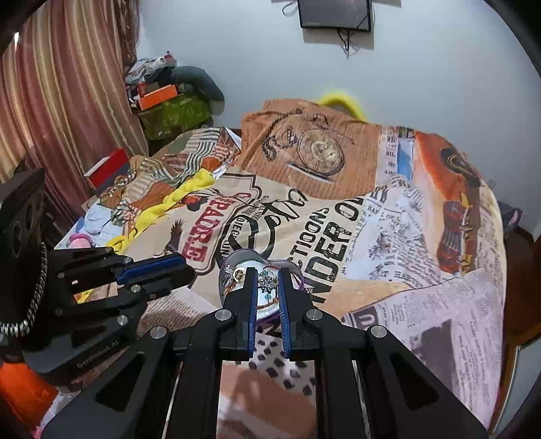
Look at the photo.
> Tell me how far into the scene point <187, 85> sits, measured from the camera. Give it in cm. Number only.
119.1
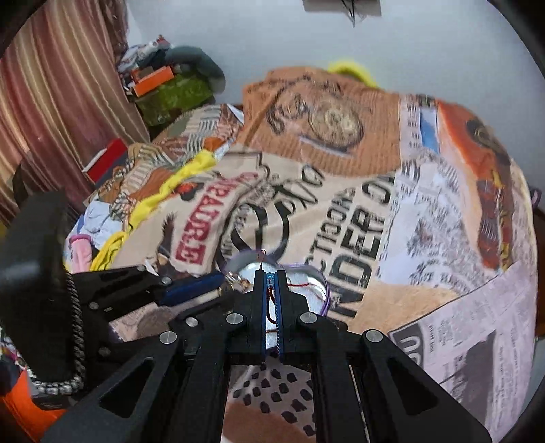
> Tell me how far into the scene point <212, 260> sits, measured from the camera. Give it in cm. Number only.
24.4
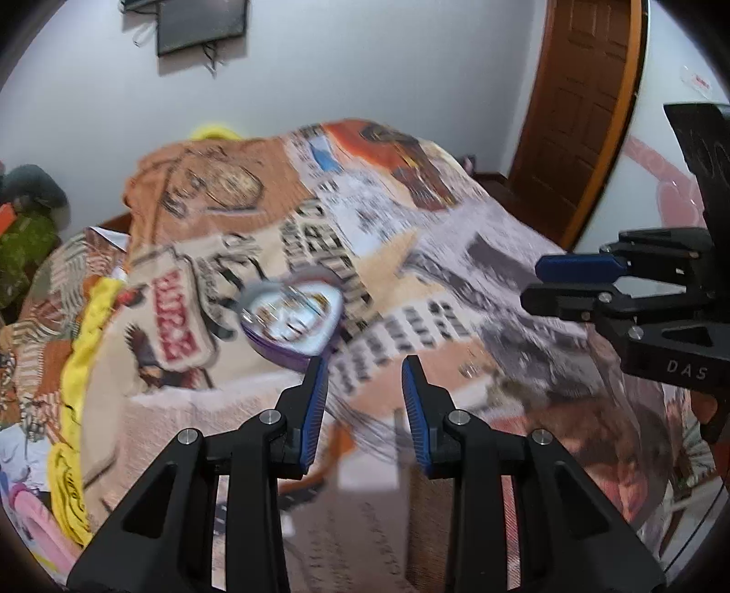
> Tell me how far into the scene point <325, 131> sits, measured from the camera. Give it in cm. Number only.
69.0
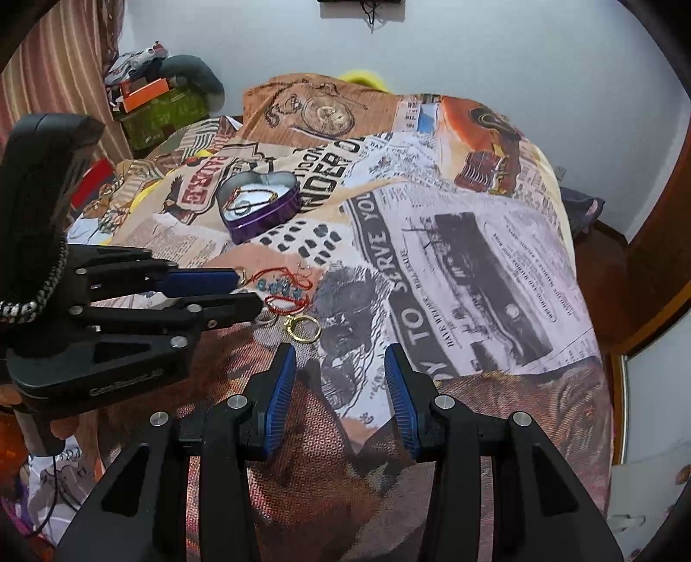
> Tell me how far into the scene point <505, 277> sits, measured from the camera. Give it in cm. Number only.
21.5
